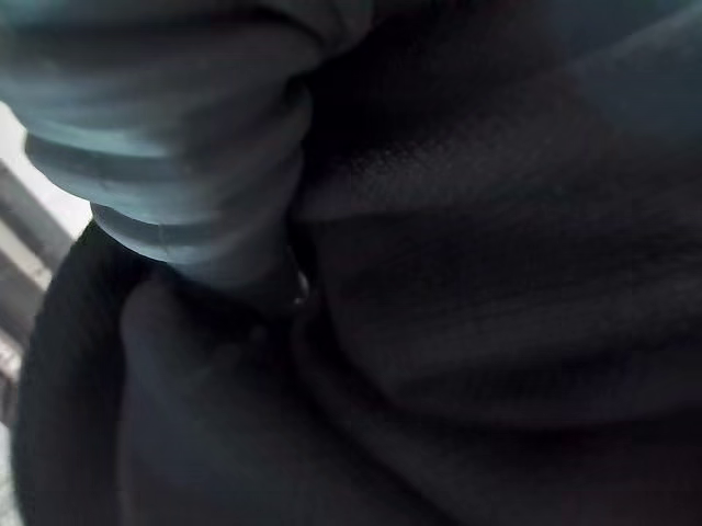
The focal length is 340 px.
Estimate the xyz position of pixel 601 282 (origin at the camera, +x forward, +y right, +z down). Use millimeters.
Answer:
(61, 47, 0)

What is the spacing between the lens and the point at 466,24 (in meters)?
0.062

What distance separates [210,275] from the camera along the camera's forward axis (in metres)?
0.068

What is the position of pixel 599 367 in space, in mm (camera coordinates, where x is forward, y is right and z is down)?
(65, 50, 17)

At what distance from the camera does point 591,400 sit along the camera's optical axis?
0.212ft

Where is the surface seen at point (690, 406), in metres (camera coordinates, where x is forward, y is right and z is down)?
(0.062, 0.065, 0.023)

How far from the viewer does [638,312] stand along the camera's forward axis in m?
0.060

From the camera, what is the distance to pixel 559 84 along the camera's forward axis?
0.060m

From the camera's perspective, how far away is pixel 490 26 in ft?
0.197

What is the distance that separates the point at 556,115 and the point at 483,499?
7.0 centimetres

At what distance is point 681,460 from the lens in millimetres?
61

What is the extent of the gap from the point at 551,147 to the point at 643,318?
3.4cm

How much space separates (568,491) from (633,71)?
0.075 meters

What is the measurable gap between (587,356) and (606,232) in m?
0.023

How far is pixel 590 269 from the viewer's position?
63 mm

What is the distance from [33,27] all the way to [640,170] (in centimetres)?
9.6

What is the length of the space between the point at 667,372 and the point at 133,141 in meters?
0.099

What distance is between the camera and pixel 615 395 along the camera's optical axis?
0.064 m
